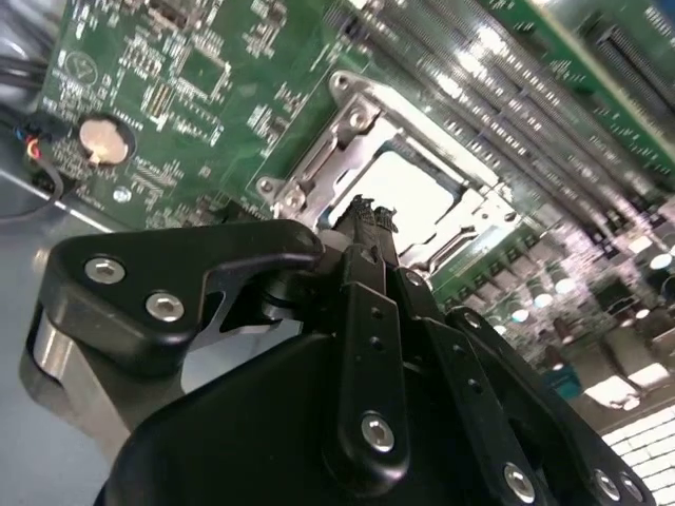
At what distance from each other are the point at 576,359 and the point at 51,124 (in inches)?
10.81

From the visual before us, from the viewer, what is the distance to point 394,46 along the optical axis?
147mm

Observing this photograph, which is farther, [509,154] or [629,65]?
[509,154]

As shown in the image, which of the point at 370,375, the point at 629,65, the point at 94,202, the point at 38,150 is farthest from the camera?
the point at 94,202

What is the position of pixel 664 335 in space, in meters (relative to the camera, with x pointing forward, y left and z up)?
(0.202, -0.161, -0.041)

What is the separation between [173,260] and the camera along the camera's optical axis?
3.19 inches

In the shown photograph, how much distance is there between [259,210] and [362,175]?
52 mm

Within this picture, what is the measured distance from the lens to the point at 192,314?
0.237 feet

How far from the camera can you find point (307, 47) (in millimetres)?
152

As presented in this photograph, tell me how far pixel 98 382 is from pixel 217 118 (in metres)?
0.129

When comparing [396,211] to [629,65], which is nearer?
[629,65]

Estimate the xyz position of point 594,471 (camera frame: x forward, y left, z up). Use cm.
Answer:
(7.8, -4.9, -4.1)

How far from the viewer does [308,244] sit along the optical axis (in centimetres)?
11.1

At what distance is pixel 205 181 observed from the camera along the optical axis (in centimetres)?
18.8

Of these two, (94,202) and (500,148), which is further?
(94,202)

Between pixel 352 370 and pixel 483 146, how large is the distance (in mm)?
127

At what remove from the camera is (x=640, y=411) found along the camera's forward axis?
207 millimetres

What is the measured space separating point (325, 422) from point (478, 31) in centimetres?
13.7

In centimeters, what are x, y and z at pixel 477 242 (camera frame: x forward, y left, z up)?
(19.5, -6.6, 0.4)

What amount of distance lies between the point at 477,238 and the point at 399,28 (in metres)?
0.097

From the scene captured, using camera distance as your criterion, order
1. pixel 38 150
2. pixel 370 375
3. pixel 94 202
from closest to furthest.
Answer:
pixel 370 375 → pixel 38 150 → pixel 94 202

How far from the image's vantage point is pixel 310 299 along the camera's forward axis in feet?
0.368

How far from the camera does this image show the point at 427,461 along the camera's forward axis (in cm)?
6.9
